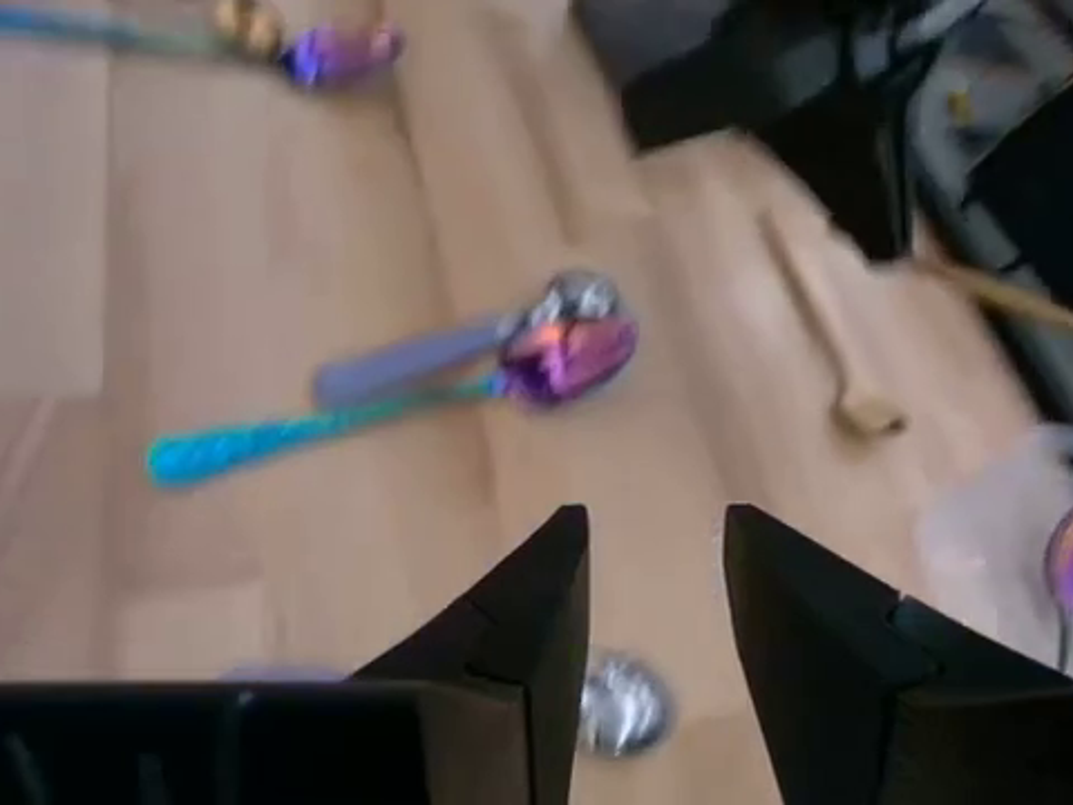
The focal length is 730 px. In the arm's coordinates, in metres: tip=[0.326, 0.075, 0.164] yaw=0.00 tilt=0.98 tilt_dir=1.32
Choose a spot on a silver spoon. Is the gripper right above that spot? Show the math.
Silver spoon: pixel (620, 705)
Going straight down, the gripper lands at: (442, 725)
Offset right in the picture ≈ 0.065 m
Offset up in the picture ≈ 0.011 m
Picture right, in the arm's axes = (cos(yaw), sin(yaw)) = (cos(0.00), sin(0.00)) = (1.000, 0.000)
Picture up, in the arm's axes = (-sin(yaw), cos(yaw)) = (0.000, 1.000)
Move = offset right * picture right + offset up * picture up = 0.065 * (1.000, 0.000) + 0.011 * (0.000, 1.000) = (0.065, 0.011) m
Target = tip + move = (0.326, 0.075) + (0.065, 0.011) = (0.391, 0.086) m
Distance to move = sqrt(0.065^2 + 0.011^2) = 0.066 m
Lined up (within 0.02 m)? 0.066 >= 0.02, so no
